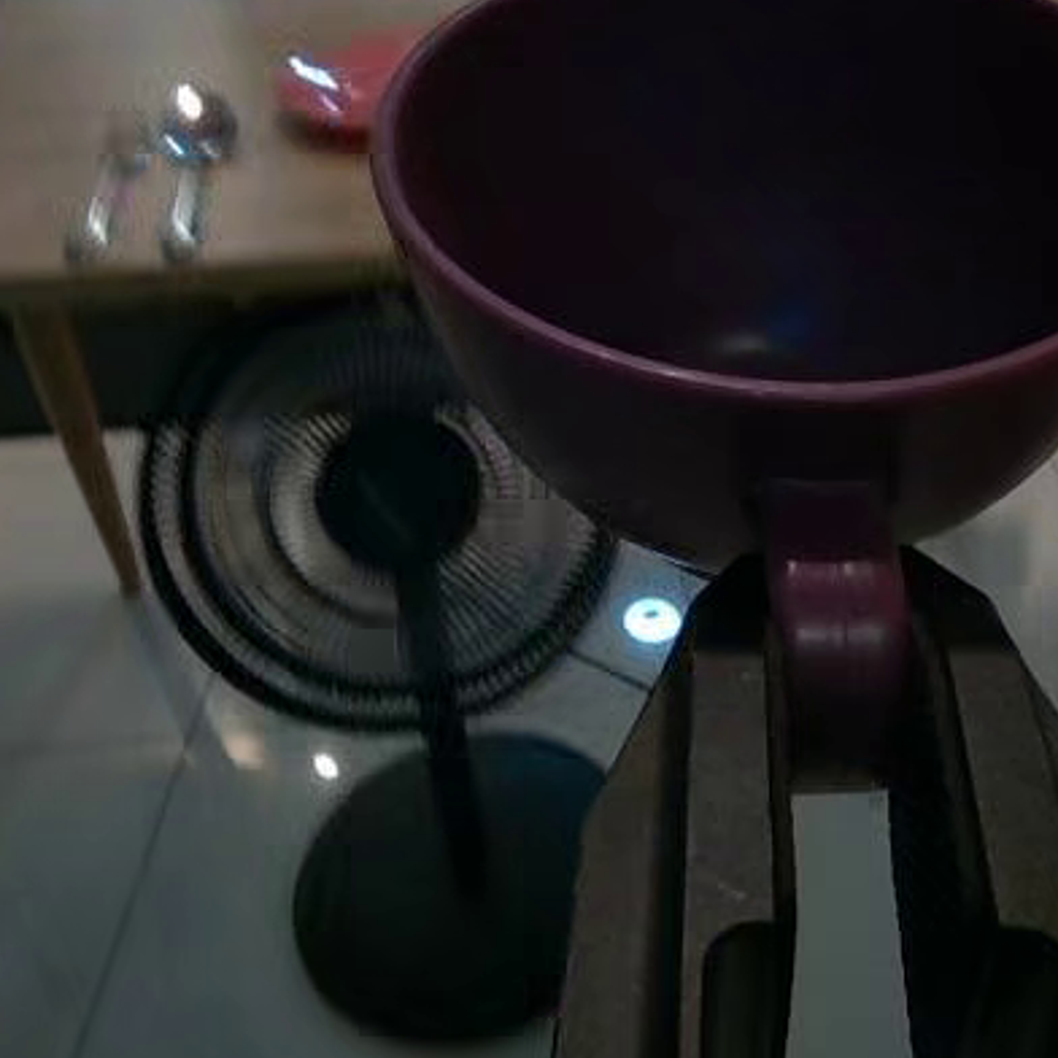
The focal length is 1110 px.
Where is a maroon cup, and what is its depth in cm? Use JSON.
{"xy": [789, 233], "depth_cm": 16.2}
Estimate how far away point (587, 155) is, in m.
0.146
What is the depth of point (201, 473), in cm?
75.6
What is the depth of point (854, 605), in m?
0.087
